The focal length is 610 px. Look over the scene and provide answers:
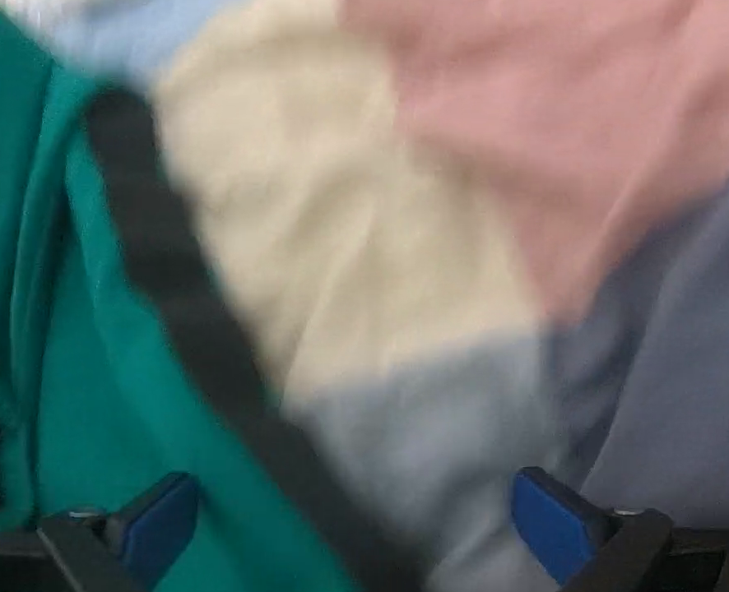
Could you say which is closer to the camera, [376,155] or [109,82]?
[376,155]

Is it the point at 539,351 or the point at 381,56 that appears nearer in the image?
the point at 539,351

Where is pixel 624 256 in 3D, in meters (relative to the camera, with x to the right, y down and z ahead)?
(0.069, -0.011, 0.152)

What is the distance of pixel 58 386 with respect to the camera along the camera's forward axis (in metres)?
0.242

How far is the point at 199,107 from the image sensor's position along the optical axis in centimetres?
26.4

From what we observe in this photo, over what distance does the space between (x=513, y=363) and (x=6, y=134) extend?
29.2cm

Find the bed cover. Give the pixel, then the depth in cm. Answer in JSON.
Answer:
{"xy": [592, 76], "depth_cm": 17.2}

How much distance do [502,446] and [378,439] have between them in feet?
0.121

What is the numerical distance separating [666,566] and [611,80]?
5.62 inches

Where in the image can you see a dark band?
[173, 248]

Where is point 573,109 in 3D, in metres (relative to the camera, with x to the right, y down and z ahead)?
(0.063, -0.057, 0.172)

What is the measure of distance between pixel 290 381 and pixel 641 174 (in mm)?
124

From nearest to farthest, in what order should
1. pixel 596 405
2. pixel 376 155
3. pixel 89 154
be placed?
1. pixel 596 405
2. pixel 376 155
3. pixel 89 154

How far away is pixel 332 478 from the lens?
17.0 cm

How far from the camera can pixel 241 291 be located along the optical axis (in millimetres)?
217

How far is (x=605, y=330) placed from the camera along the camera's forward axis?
0.150m

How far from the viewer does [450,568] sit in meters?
0.142

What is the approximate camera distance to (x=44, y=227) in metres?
0.258

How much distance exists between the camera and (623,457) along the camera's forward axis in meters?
0.129
